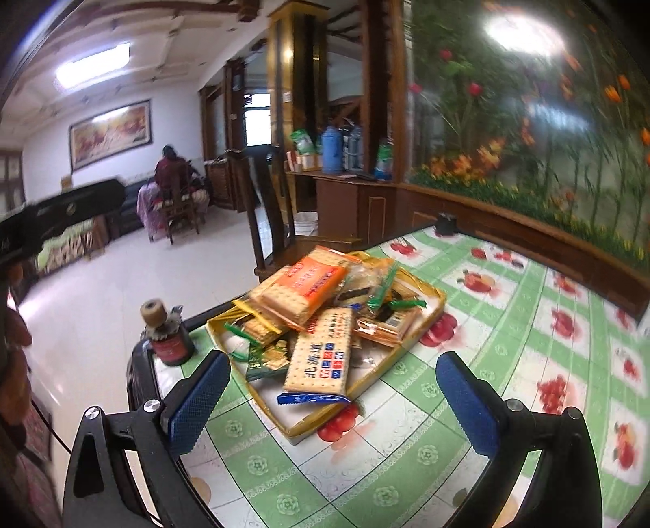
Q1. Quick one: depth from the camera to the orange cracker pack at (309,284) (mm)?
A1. About 269 mm.

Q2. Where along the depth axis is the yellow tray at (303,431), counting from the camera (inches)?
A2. Its depth is about 7.6 in.

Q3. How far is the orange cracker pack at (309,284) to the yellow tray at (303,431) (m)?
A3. Estimated: 0.150 m.

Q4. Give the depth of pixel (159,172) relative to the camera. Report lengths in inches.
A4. Approximately 87.0 in.

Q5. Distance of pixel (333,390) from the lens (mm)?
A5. I'd estimate 203 mm.

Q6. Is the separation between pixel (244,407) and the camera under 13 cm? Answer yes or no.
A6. no

